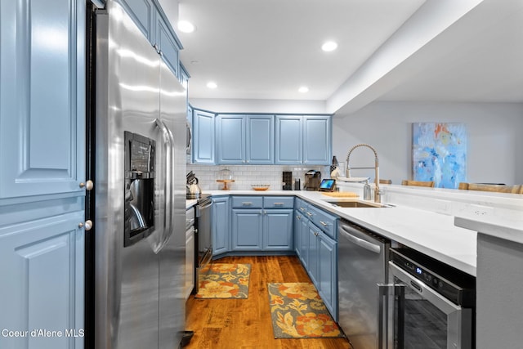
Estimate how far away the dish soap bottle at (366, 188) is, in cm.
261.8
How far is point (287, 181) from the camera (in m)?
4.67
